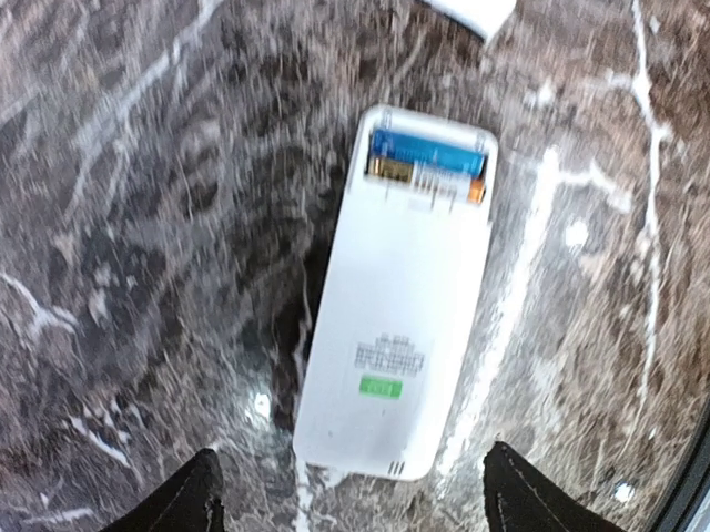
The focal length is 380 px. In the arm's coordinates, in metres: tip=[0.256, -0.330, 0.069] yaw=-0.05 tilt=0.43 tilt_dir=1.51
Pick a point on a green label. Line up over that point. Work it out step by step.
Green label: pixel (378, 387)
Spot straight below the gripper: (353, 418)
Gap right in the image ≈ 0.009 m
Gap up in the image ≈ 0.011 m
Image right, in the arm's axes = (cos(yaw), sin(yaw)) = (cos(-0.05), sin(-0.05)) = (0.999, -0.050)
Image up, in the arm's axes = (-sin(yaw), cos(yaw)) = (0.050, 0.999)
Move = gap right × image right + gap up × image up = 0.009 × (0.999, -0.050) + 0.011 × (0.050, 0.999) = (0.010, 0.011) m
New position = tip + move = (0.256, -0.330) + (0.010, 0.011) = (0.266, -0.319) m
Length of the move = √(0.010² + 0.011²) = 0.015 m
Lined up to begin with (within 0.02 m)? 0.015 < 0.02, so yes
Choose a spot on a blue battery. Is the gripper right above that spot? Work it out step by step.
Blue battery: pixel (405, 149)
Spot straight below the gripper: (353, 418)
Gap right in the image ≈ 0.020 m
Gap up in the image ≈ 0.096 m
Image right, in the arm's axes = (cos(yaw), sin(yaw)) = (cos(-0.05), sin(-0.05)) = (0.999, -0.050)
Image up, in the arm's axes = (-sin(yaw), cos(yaw)) = (0.050, 0.999)
Move = gap right × image right + gap up × image up = 0.020 × (0.999, -0.050) + 0.096 × (0.050, 0.999) = (0.025, 0.095) m
New position = tip + move = (0.256, -0.330) + (0.025, 0.095) = (0.281, -0.235) m
Length of the move = √(0.025² + 0.095²) = 0.098 m
Lined up (within 0.02 m)? 0.098 ≥ 0.02, so no
